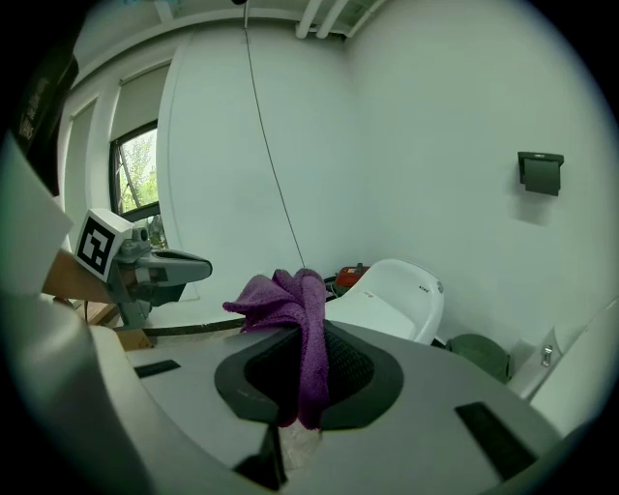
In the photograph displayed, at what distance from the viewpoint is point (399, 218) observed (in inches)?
35.62

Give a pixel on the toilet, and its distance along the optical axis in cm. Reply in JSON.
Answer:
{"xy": [395, 294], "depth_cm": 59.0}

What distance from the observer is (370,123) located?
2.966 ft

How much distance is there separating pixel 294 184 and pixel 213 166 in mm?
558

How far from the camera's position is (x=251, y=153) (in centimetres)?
83.2

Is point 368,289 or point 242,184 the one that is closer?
point 368,289

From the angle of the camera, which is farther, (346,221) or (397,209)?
(346,221)

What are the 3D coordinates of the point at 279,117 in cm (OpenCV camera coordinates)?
(-22.8, -91.7, 81.9)

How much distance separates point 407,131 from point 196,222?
146.2 cm

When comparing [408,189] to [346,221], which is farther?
[346,221]

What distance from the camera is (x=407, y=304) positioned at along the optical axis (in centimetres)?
52.1

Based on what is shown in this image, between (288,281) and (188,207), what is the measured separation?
106.6 centimetres

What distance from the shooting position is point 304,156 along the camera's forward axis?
3.086 feet

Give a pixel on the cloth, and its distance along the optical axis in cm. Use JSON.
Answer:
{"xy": [293, 302], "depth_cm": 10.9}

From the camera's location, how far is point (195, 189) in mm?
770

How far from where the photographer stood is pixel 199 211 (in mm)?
807

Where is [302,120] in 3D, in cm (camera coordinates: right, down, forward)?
(-6.7, -93.0, 87.0)

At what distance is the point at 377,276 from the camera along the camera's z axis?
68.9 centimetres

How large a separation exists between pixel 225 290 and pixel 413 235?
1346 mm
